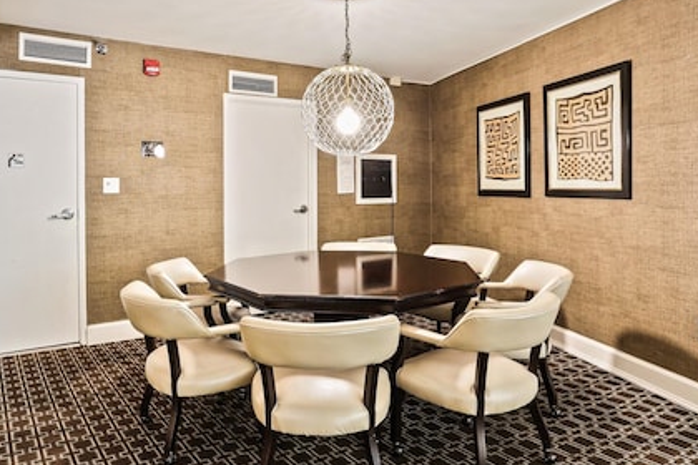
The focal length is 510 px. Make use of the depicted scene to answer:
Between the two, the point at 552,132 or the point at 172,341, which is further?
the point at 552,132

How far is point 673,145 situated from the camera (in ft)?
10.4

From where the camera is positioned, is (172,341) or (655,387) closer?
(172,341)

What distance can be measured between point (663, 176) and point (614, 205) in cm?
42

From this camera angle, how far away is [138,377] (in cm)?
340

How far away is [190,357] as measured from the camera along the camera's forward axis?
249 centimetres

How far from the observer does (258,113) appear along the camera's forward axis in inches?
185

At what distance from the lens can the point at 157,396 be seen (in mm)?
3112

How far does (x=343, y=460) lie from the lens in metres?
2.48

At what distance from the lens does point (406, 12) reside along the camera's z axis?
3557 millimetres

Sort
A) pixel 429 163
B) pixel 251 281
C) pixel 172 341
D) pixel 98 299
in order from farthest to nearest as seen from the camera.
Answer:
1. pixel 429 163
2. pixel 98 299
3. pixel 251 281
4. pixel 172 341

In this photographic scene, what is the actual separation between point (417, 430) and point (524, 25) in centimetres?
302

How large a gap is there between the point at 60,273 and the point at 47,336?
49cm

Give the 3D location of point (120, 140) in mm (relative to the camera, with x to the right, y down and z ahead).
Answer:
(-1878, -759, 4010)

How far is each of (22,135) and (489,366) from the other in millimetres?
3526

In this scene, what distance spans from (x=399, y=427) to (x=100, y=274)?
2.75 metres

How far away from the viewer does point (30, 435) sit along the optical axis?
8.47 feet

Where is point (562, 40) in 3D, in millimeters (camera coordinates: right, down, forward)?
(1612, -1473, 3949)

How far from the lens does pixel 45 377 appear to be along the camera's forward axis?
334 centimetres

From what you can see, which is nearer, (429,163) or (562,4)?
(562,4)

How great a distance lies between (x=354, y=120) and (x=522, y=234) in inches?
83.3

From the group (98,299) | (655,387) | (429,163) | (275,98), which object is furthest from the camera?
(429,163)

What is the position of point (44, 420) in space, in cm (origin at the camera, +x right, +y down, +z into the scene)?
(-166, 102, 275)
